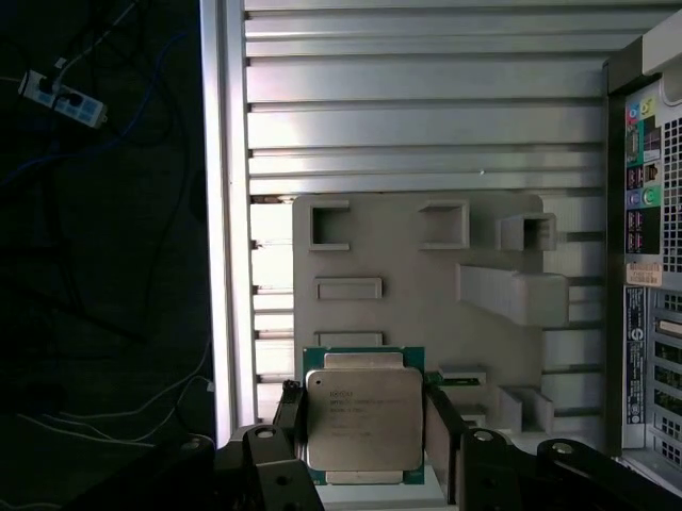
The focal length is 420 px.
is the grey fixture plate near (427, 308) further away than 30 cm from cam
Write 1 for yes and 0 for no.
1

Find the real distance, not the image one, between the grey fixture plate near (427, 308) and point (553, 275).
14.5 cm

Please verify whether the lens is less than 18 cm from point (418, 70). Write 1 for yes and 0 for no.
0

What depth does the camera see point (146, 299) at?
120.2 cm

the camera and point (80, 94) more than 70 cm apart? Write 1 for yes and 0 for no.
1

